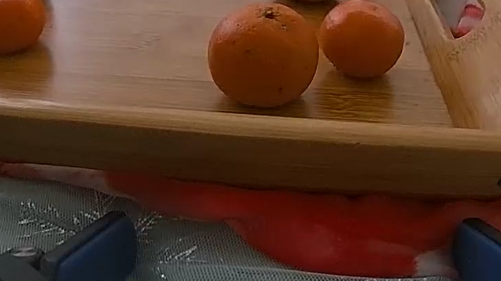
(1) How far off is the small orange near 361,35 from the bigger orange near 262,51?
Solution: The estimated distance from the small orange near 361,35 to the bigger orange near 262,51 is 46 mm.
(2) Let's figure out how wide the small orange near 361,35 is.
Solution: The breadth of the small orange near 361,35 is about 34 mm.
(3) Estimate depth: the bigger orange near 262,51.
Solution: The range from the camera to the bigger orange near 262,51 is 176 mm.
